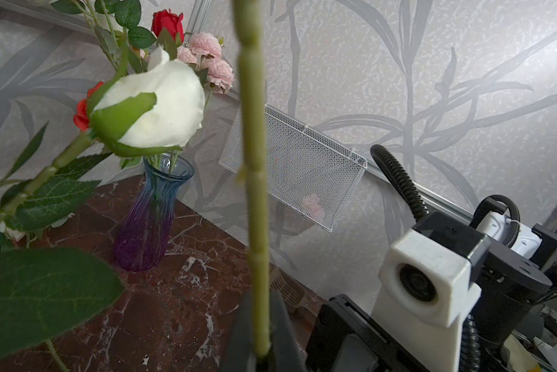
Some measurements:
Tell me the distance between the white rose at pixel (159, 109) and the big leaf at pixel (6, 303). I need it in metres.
About 0.089 metres

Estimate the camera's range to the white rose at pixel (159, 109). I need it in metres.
About 0.135 metres

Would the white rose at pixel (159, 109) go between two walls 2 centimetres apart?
No

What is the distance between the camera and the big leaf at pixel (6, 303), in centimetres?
About 9.2 centimetres

